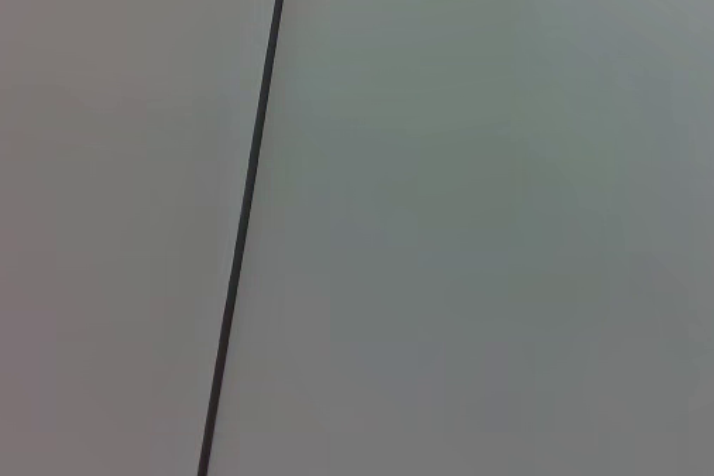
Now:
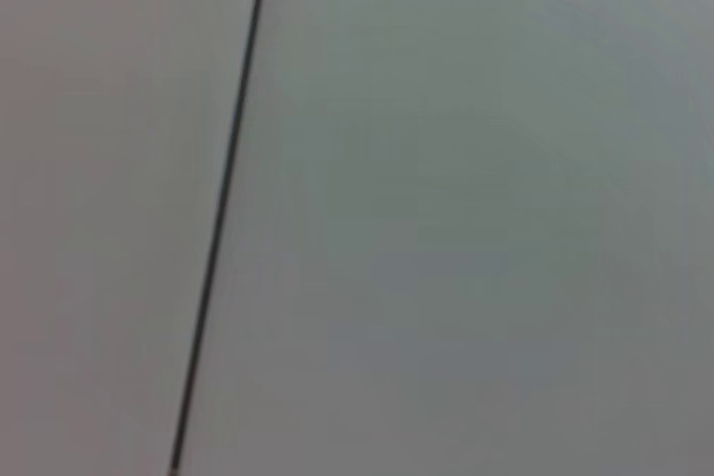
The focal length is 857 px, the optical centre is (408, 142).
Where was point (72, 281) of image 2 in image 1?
[89, 309]
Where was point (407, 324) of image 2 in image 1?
[436, 352]
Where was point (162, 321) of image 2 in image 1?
[182, 350]
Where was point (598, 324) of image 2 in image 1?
[638, 351]
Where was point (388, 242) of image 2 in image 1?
[416, 266]
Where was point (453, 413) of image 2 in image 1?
[486, 446]
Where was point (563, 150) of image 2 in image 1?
[598, 169]
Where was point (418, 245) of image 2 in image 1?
[447, 268]
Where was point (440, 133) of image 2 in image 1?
[470, 152]
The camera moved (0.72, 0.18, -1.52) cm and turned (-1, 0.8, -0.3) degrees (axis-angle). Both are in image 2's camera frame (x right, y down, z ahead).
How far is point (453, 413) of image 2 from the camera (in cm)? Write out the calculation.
In image 1: (486, 446)
Lens distortion: small
With the camera's turn undone = (486, 446) rotated by (1, -0.8, 0.3) degrees = (472, 429)
Disparity in x = 472 − 453 = 19 px
Pixels from centre = 472 − 408 = 64 px
Depth = (focal length × move right − pixels from centre × move ahead) ÷ disparity = (857 × 0.72 − 64 × (-1.52)) ÷ 19 = (617.04 − (-97.28)) ÷ 19 = 714.32 ÷ 19 = 37.6 cm
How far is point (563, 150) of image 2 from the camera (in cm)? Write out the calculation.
In image 1: (598, 169)
Lens distortion: small
With the camera's turn undone = (598, 169) rotated by (1, -0.8, 0.3) degrees = (585, 155)
Disparity in x = 585 − 563 = 22 px
Pixels from centre = 585 − 408 = 177 px
Depth = (focal length × move right − pixels from centre × move ahead) ÷ disparity = (857 × 0.72 − 177 × (-1.52)) ÷ 22 = (617.04 − (-269.04)) ÷ 22 = 886.08 ÷ 22 = 40.3 cm
